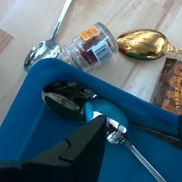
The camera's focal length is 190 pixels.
How far are the silver metal spoon seen at [65, 96] and point [101, 135] from each other? In centimetres, please. Tell me briefly. Around 10.5 cm.
What depth does the camera see the silver metal spoon seen at [65, 96] at? In centimetres, please. Answer in a sentence. I'd say 19.0 cm.
Of point [25, 31] and point [101, 135], which is a longer way from the camera? Tell me briefly. Looks like point [25, 31].
Figure out whether point [131, 96] or point [22, 1] is nearer the camera. Answer in a sentence. It's point [131, 96].
Measure point [22, 1] to point [25, 31], straight line. In centimetres, please. Tell me briefly. Close to 3.7 cm.
What distance is point [173, 144] from the camera at? In centimetres, please. Tell me briefly. 22.3 cm or so.
Need the closer of point [34, 83] and point [64, 164] to the camera. Answer in a sentence. It's point [64, 164].
